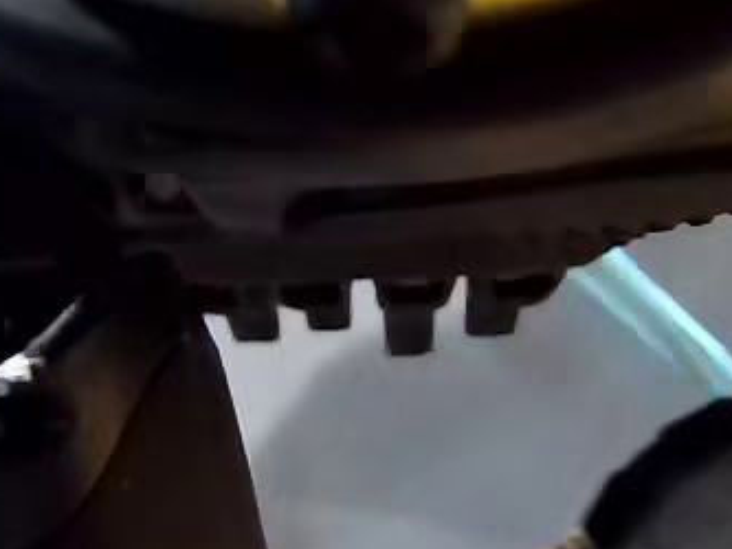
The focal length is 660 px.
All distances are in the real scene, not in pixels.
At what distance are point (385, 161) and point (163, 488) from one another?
0.037 m

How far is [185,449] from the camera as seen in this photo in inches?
2.56

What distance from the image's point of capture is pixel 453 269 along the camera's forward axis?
0.083m

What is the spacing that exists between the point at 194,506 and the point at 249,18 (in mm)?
45

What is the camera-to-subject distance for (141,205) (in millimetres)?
64

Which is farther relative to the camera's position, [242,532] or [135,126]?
[242,532]

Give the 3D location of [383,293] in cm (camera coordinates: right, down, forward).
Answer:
(0.3, 0.3, 10.6)

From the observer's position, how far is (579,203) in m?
0.072

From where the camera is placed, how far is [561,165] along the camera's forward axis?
6.6 centimetres

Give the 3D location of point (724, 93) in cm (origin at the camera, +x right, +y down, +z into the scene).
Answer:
(2.9, -1.5, 6.1)

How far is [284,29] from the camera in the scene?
0.055m

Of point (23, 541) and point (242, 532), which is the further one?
point (242, 532)

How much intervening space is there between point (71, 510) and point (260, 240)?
1.37 inches

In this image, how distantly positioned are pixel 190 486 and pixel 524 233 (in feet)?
0.151

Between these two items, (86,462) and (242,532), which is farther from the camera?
(242,532)

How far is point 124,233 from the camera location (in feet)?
0.213

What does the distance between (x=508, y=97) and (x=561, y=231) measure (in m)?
0.025

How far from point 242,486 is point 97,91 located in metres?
0.048

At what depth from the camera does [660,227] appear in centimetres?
7.8

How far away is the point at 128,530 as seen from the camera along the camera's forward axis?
0.056 metres

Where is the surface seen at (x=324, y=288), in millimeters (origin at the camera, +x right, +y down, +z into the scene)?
(-6, 2, 94)
